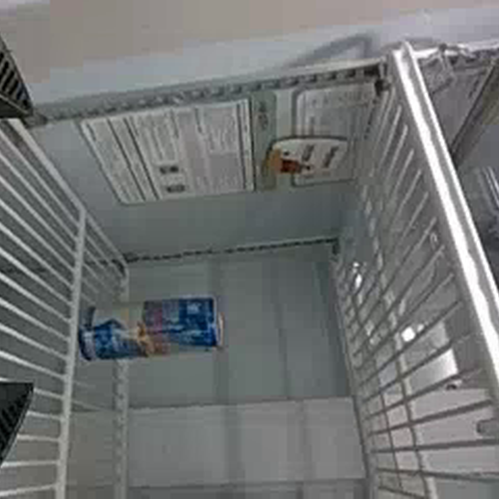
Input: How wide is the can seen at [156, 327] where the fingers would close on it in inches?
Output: About 2.0 inches.
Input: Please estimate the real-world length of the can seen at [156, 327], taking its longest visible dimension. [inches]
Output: Maybe 5.2 inches.
